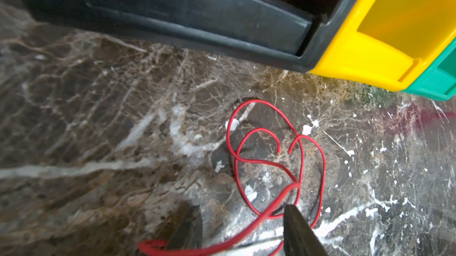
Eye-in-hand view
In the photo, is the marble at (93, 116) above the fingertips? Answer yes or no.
Yes.
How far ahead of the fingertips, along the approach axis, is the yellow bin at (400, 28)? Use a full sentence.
The remaining forward travel before the fingers are even with the yellow bin at (400, 28) is 12.0 centimetres.
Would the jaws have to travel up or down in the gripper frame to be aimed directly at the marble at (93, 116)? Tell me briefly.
Go up.
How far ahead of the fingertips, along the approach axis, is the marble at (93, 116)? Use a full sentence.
The remaining forward travel before the fingers are even with the marble at (93, 116) is 1.0 centimetres.
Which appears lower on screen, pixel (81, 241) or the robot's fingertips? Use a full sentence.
Pixel (81, 241) is lower in the photo.
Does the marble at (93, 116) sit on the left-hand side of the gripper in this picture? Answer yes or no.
Yes.
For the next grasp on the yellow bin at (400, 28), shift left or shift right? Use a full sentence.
With respect to the fingers, the yellow bin at (400, 28) is located on the right.
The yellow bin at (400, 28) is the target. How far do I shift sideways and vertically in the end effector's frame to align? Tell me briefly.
Shift 13.7 centimetres to the right and 6.5 centimetres up.
